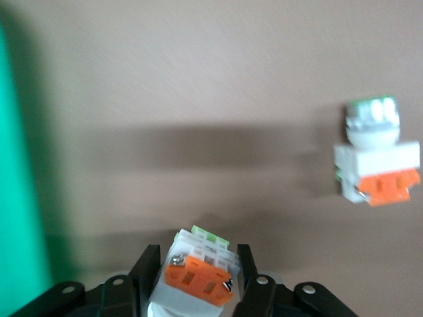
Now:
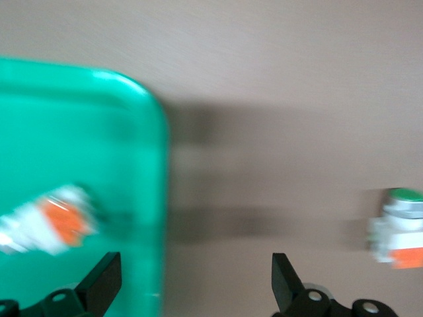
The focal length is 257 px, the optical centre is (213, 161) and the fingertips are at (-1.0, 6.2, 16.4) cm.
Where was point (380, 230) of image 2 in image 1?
[347, 158]
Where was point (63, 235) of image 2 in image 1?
out of view
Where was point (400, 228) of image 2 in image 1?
[368, 147]
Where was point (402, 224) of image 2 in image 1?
[370, 141]
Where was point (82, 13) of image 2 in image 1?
out of view
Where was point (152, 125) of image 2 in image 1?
out of view
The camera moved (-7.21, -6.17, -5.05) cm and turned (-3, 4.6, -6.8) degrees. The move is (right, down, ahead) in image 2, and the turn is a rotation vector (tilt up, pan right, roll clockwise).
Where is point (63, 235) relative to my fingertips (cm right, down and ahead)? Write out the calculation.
Same point in image 1: out of view, so can't triangulate
Estimated depth ≈ 18.3 cm
Right of the camera = (x - centre x) × depth / focal length = (63 - 213) × 18.3 / 257 = -10.7 cm
Down from the camera = (y - centre y) × depth / focal length = (235 - 161) × 18.3 / 257 = 5.3 cm
From the fingertips = (right, down, depth) - fingertips = (-10.7, 5.3, 18.3) - (-1.0, 6.2, 16.4) = (-9.7, -0.9, 1.9) cm
Is that point where the fingertips would close? no
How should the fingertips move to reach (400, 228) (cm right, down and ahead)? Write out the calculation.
Same point in image 1: (368, 147)
Lens distortion: small
Without the rotation = (368, 147) rotated by (3, -4.6, 6.8) degrees = (343, 151)
Parallax in y = 151 - 228 = -77 px
Pixels from centre = 151 - 161 = -10 px
Depth = (focal length × move down - pixels from centre × move ahead) / parallax = (257 × (-6.17) - (-10) × (-5.05)) / (-77) = (-1585.69 - 50.5) / (-77) = -1636.19 / (-77) = 21.2 cm
Right of the camera ≈ 15.6 cm
Down from the camera ≈ 5.7 cm
From the fingertips = (right, down, depth) - fingertips = (15.6, 5.7, 21.2) - (-1.0, 6.2, 16.4) = (16.6, -0.5, 4.8) cm
Is that point where the fingertips would close? no
